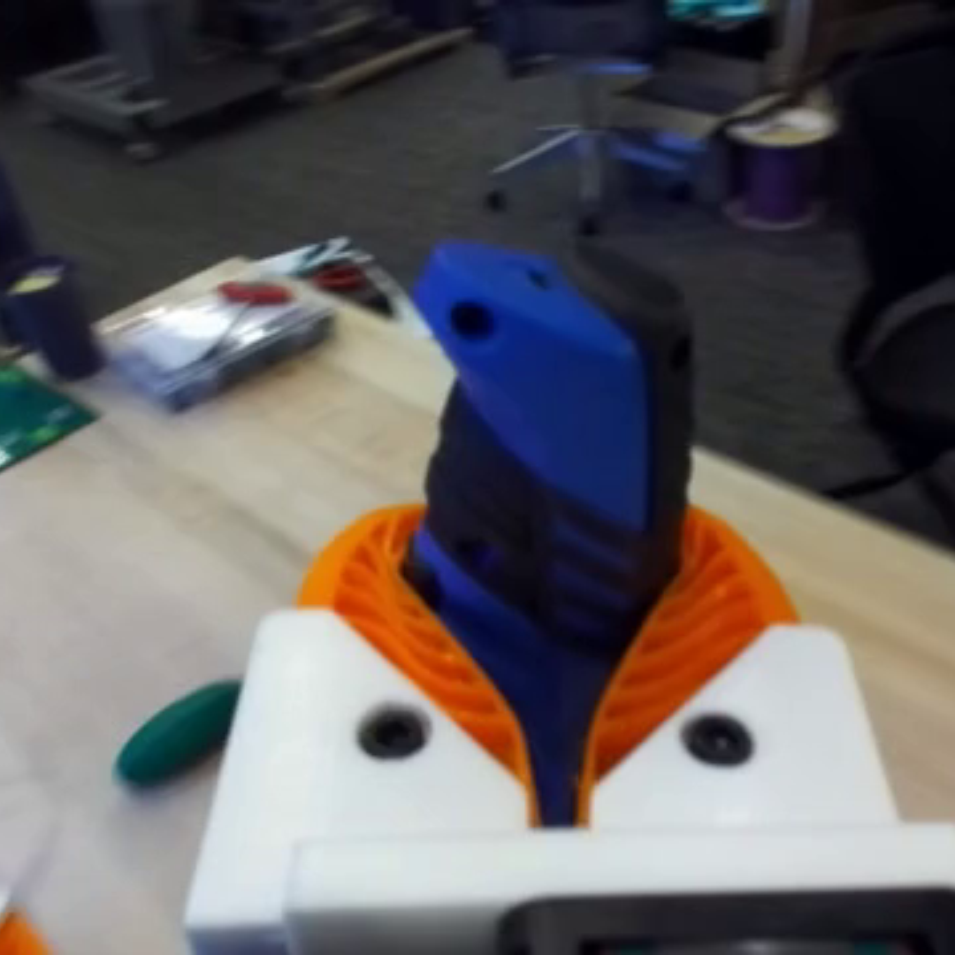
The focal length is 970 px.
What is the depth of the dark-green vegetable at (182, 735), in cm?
57.6
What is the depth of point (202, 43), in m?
4.155
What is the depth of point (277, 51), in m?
4.199
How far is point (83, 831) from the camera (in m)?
0.549
